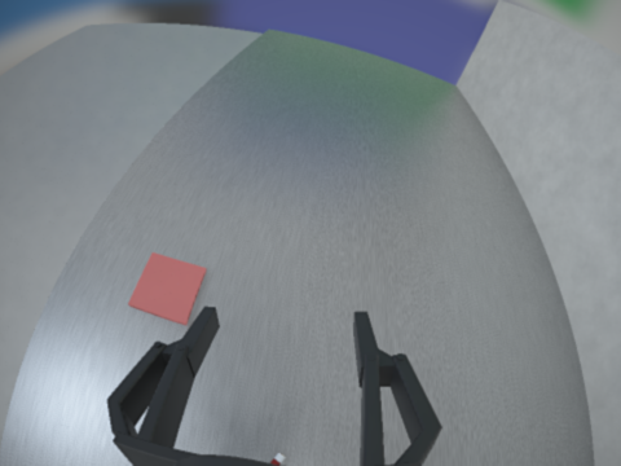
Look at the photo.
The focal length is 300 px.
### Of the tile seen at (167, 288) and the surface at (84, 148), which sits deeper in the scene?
surface at (84, 148)

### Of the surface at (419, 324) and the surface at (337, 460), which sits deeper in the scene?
surface at (419, 324)

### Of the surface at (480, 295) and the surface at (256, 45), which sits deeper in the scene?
surface at (256, 45)

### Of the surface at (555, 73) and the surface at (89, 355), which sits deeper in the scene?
surface at (555, 73)

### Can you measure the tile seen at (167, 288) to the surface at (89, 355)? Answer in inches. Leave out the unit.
6.0

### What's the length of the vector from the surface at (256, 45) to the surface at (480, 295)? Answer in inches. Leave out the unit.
46.9

